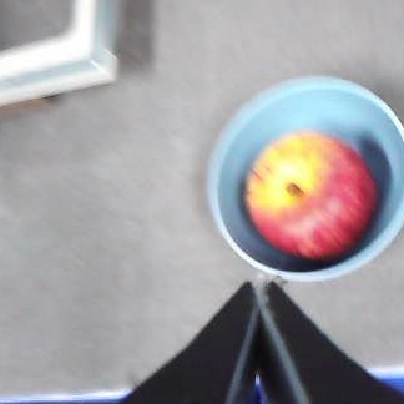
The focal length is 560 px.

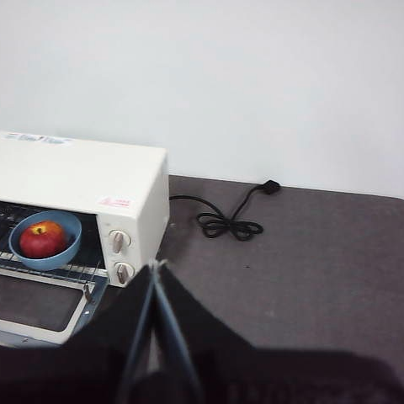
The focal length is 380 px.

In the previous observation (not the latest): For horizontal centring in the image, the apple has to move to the left.
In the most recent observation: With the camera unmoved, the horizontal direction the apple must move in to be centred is right.
